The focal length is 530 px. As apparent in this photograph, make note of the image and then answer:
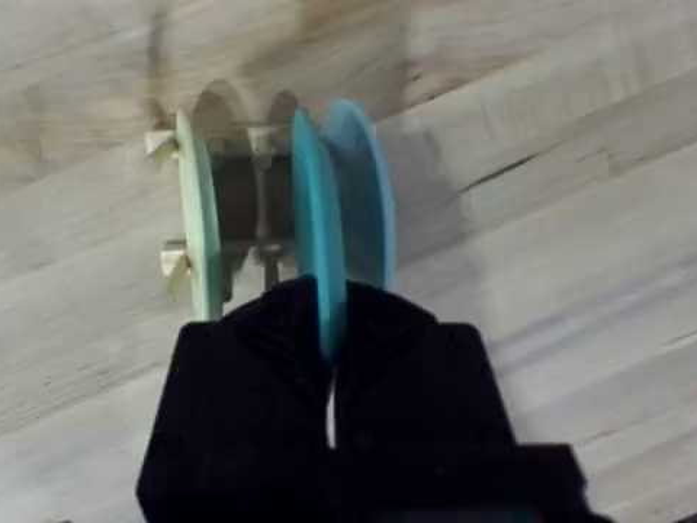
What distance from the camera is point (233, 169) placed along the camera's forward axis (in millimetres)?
305

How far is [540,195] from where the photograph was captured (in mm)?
343

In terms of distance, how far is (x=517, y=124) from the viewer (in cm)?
32.5

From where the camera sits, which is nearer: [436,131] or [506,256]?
[436,131]

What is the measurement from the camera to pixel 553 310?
1.224 ft

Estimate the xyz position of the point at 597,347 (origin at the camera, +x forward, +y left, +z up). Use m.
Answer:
(0.389, -0.177, -0.062)

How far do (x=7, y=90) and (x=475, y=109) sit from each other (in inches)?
10.27

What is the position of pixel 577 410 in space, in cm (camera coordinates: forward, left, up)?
(40.5, -17.0, -11.1)

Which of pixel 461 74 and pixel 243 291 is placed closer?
pixel 461 74

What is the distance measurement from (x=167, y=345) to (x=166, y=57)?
0.174 m

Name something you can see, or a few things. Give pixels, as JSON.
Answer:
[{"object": "turquoise plate", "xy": [317, 218]}]

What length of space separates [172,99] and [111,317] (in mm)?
139

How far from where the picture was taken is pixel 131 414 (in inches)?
13.72

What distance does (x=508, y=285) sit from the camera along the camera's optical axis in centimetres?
36.1

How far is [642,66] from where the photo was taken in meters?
0.325

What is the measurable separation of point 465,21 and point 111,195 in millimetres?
225

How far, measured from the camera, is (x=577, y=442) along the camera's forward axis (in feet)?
1.365

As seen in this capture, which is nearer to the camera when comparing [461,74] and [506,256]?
[461,74]
